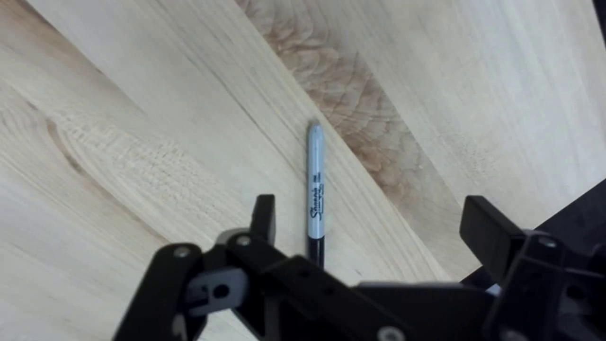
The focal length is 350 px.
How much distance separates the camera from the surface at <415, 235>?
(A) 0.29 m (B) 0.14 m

(A) 0.29 m

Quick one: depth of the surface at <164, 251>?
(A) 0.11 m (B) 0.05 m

(A) 0.11 m

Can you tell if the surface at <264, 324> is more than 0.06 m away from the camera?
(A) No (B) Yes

(B) Yes

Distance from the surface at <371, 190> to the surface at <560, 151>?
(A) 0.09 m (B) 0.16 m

(B) 0.16 m

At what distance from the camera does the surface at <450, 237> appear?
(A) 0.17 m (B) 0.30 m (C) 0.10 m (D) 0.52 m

(B) 0.30 m

